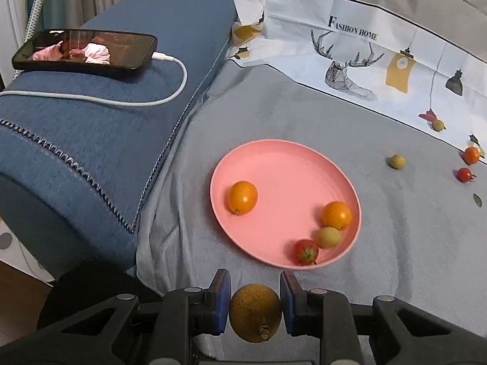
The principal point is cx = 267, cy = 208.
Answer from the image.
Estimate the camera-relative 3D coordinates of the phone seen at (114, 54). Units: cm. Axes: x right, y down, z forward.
(-14.7, -15.4, 26.6)
